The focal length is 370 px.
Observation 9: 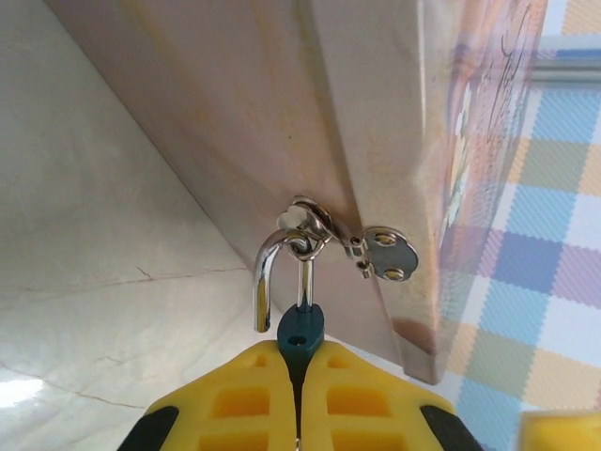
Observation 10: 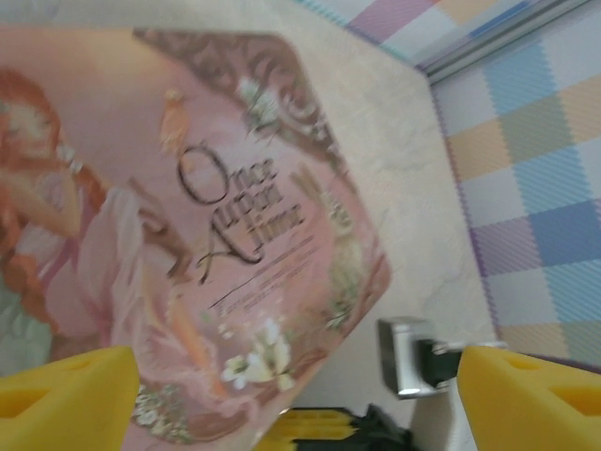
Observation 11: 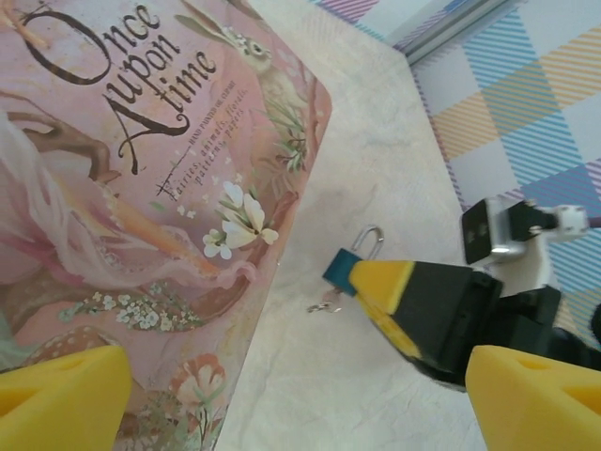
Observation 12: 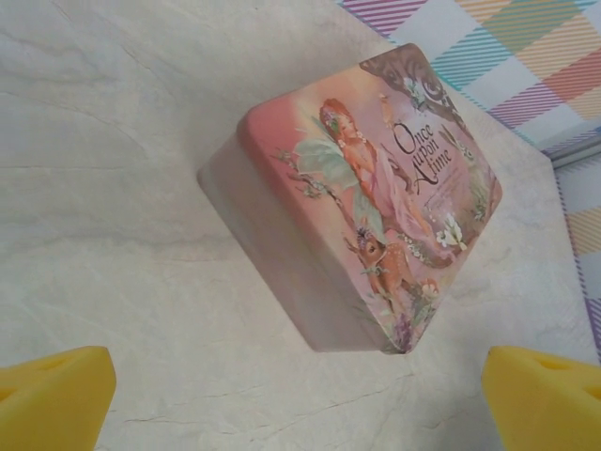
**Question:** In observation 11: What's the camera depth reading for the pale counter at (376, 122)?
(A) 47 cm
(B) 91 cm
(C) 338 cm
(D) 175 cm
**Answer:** A

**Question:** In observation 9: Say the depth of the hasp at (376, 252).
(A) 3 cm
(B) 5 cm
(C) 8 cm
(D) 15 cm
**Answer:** C

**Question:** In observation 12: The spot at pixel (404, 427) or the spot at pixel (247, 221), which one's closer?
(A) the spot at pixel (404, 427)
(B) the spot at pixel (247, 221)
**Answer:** B

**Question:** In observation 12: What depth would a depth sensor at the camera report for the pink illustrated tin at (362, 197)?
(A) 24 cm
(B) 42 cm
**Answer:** A

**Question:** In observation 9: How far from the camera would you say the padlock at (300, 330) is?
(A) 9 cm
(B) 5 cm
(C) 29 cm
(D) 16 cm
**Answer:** A

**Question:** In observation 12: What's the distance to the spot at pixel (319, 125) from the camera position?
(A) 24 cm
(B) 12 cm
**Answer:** A

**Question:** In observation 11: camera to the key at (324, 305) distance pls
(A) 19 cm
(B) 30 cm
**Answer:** B

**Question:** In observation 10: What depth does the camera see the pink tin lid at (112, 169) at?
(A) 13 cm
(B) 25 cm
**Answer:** A

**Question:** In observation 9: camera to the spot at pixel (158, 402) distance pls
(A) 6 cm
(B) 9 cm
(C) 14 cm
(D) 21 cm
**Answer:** A

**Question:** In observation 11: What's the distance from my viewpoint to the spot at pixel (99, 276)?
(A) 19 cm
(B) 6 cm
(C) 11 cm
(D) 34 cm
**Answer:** C

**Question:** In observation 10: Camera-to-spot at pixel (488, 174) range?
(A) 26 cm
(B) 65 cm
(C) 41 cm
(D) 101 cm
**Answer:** B

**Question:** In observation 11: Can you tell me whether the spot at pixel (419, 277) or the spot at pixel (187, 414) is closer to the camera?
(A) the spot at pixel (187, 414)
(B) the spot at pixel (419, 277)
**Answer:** A

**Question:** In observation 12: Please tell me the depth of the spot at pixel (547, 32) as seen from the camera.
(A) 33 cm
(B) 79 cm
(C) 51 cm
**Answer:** C

